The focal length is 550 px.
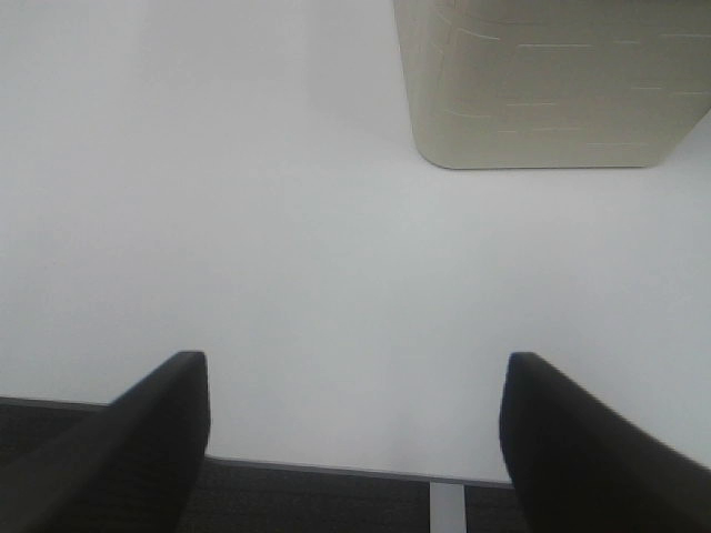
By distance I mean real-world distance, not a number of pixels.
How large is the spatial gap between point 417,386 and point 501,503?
8.1 centimetres

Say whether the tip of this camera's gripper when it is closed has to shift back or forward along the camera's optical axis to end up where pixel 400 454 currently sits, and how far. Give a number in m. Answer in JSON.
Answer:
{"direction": "forward", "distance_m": 0.210}

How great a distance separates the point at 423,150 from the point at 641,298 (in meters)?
0.19

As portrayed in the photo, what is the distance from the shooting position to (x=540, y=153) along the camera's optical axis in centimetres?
42.9

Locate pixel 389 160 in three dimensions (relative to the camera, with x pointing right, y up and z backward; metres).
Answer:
(0.027, 0.070, -0.448)

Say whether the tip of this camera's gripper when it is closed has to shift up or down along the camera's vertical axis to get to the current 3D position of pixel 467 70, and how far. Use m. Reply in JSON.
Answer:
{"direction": "up", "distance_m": 0.142}

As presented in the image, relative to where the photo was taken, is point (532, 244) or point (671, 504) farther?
point (532, 244)

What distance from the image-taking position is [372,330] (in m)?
0.37

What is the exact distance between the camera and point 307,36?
517 millimetres

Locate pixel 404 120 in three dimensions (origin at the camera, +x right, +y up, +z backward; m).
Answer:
(0.042, 0.108, -0.472)

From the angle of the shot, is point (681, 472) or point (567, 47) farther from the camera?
point (567, 47)

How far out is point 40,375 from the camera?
13.56 inches

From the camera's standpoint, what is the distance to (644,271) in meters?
0.40

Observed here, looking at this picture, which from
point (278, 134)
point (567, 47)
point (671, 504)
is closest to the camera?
point (671, 504)

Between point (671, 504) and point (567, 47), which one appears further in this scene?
point (567, 47)

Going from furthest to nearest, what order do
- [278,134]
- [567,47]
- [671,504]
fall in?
[278,134] > [567,47] > [671,504]

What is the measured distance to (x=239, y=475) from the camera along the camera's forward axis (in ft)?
1.11

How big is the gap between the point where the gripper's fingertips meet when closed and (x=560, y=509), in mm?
45

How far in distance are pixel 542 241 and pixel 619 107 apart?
105 millimetres

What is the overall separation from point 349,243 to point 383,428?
5.23 inches

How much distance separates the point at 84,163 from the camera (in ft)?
1.40

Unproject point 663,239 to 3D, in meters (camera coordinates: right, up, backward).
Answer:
(0.229, 0.006, -0.418)

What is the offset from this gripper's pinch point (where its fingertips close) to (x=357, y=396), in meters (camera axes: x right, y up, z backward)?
(0.001, -0.062, -0.226)

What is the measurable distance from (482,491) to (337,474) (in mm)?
87

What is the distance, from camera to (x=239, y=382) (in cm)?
34.8

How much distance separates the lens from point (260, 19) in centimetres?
52.3

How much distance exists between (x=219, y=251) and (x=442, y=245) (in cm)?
16.2
